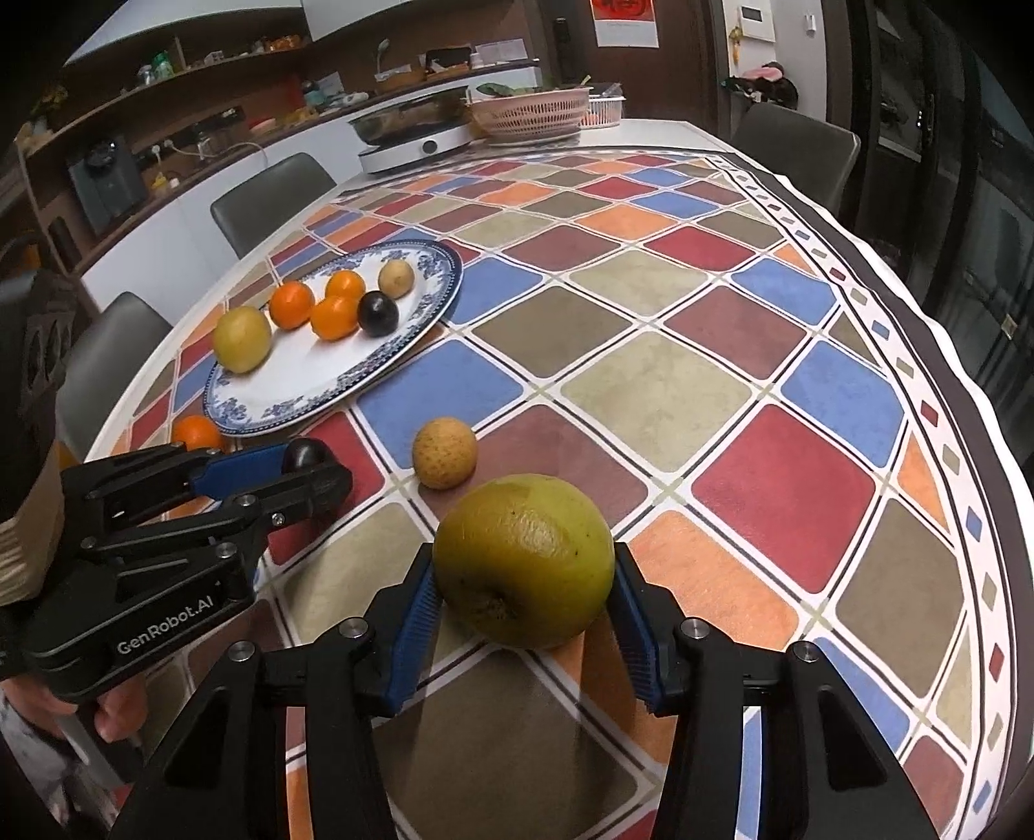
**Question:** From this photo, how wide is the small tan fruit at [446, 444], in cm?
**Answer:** approximately 2.5 centimetres

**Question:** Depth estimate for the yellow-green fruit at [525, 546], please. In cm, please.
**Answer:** approximately 8.5 centimetres

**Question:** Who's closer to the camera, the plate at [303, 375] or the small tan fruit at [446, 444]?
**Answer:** the small tan fruit

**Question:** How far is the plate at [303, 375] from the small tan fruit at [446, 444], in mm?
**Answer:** approximately 146 millimetres

